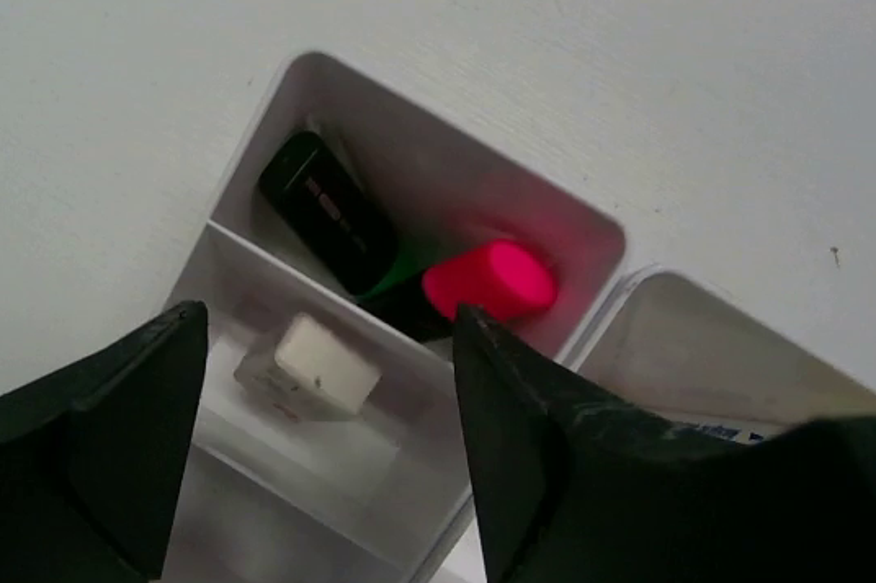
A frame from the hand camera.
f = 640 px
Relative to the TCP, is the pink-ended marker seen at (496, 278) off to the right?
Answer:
yes
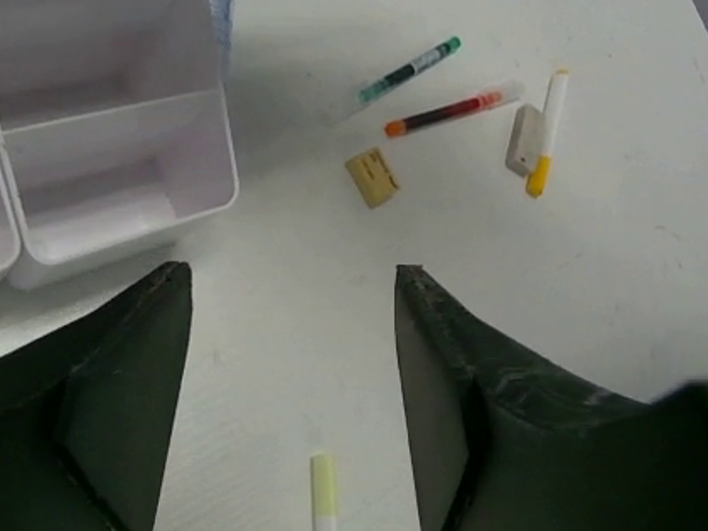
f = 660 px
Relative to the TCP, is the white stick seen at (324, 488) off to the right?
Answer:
yes
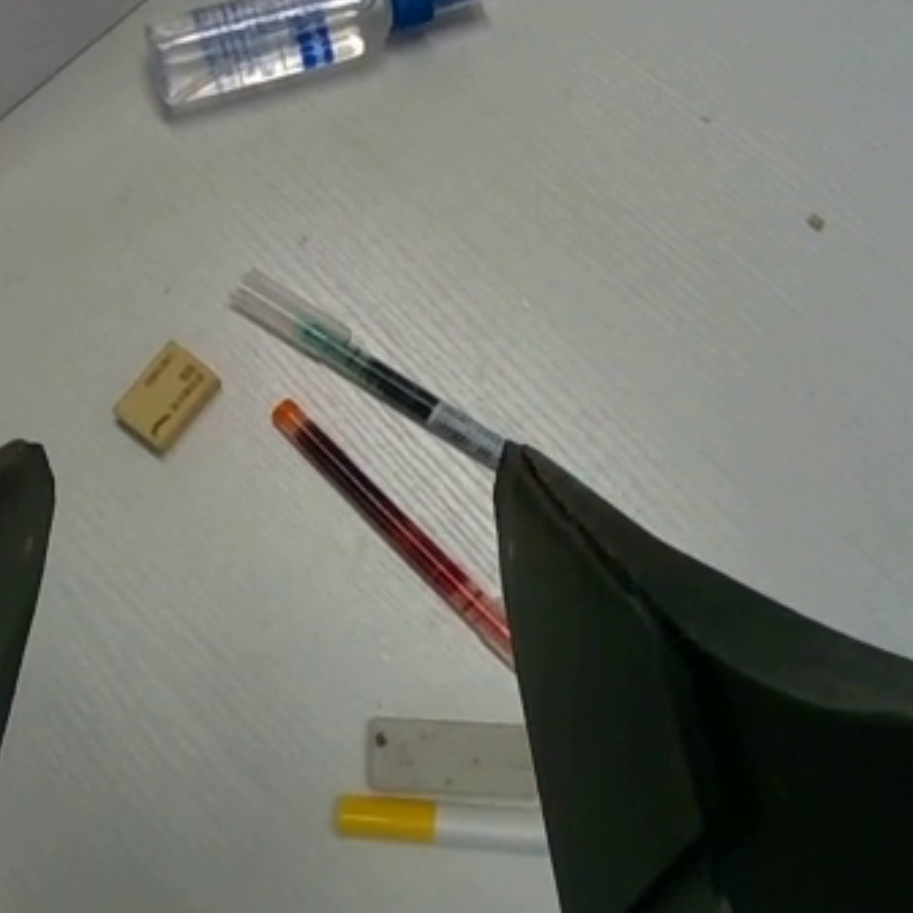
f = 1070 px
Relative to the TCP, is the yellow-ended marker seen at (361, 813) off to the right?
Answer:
yes
